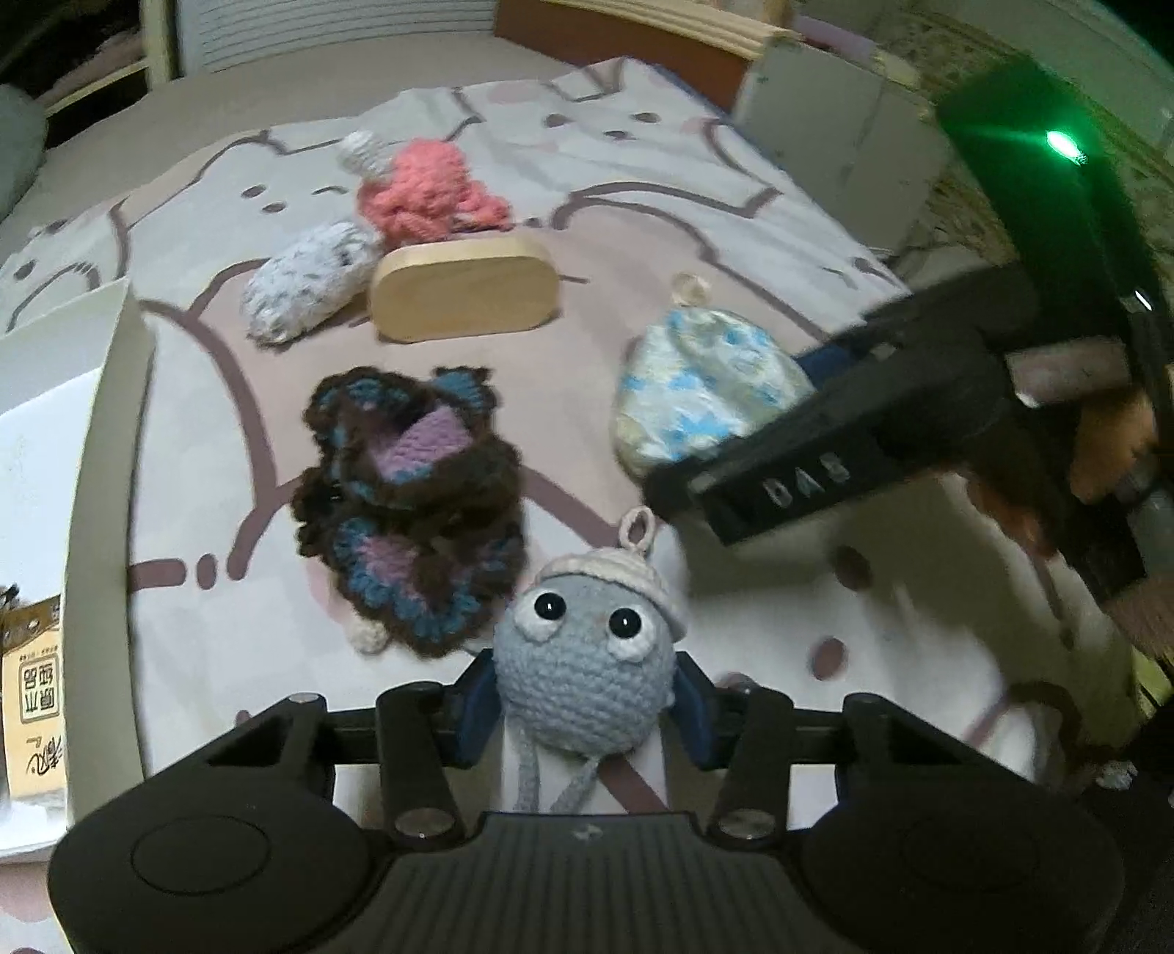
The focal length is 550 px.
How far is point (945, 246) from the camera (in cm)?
77.5
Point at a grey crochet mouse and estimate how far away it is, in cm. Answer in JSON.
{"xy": [585, 660], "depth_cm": 11.9}
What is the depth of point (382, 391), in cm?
14.3
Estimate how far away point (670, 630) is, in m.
0.13
